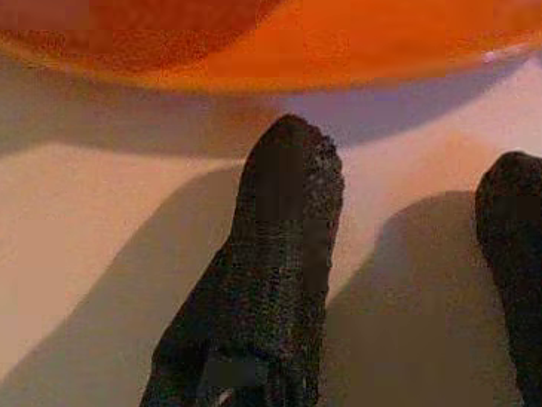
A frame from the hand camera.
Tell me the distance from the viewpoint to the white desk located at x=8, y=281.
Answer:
Looks like 0.109m.
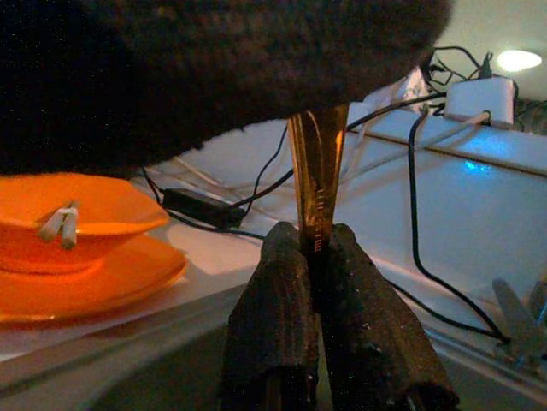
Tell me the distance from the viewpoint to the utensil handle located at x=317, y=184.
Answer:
Looks like 0.077m.
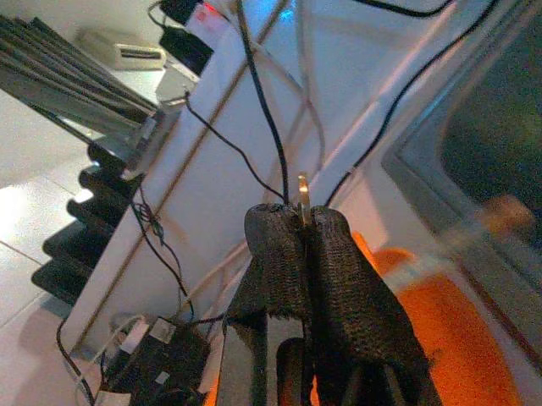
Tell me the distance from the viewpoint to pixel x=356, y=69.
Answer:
Looks like 0.430m.
